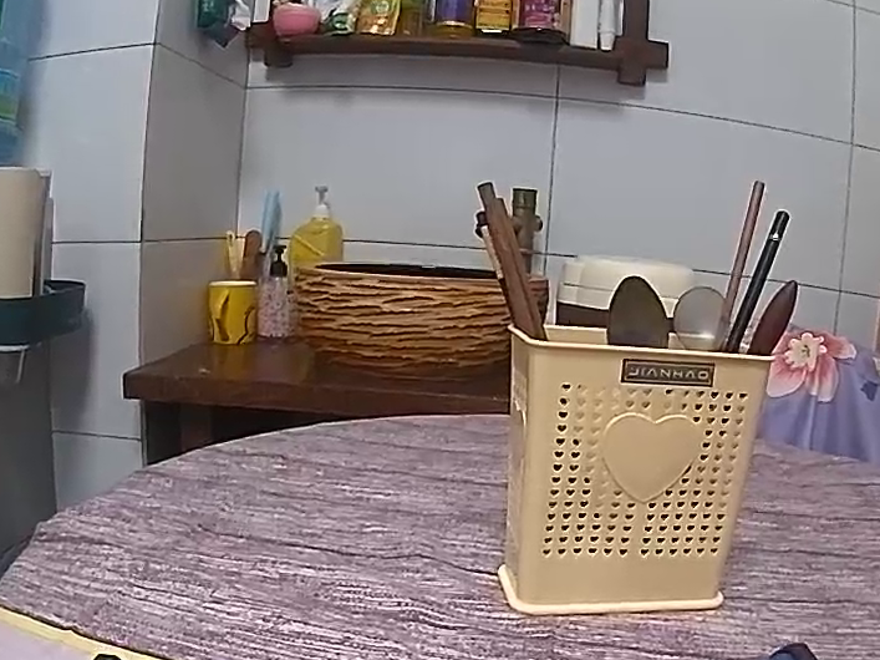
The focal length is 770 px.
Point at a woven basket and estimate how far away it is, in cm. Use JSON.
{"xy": [390, 319], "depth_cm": 99.7}
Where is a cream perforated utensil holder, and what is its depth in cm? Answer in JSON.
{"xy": [632, 448], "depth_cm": 39.9}
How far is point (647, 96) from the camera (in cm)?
128.5
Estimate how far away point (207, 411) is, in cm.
102.9
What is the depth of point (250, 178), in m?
1.372
